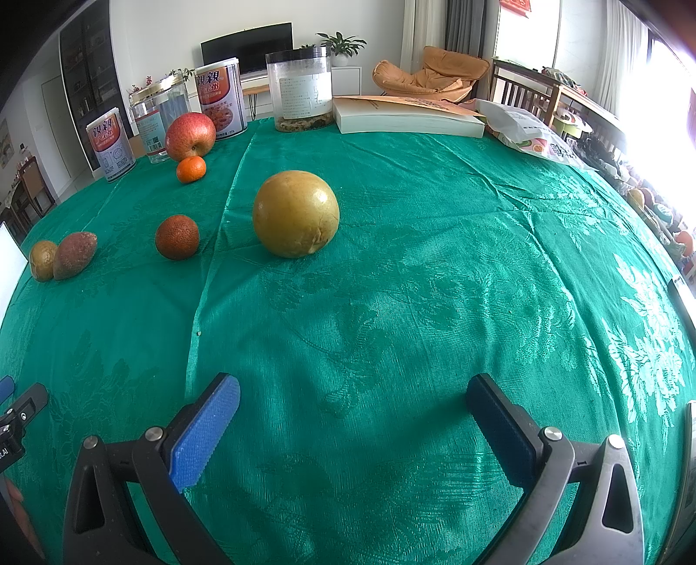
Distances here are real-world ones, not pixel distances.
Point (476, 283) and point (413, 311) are 0.045m apart.
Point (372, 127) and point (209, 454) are 0.342m apart.
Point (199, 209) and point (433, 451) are 0.233m apart.
